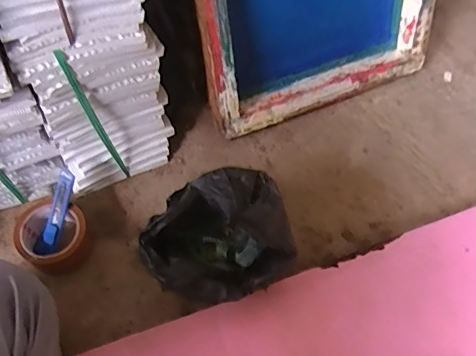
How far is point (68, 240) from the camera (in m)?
0.62
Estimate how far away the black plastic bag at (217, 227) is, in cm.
57.4
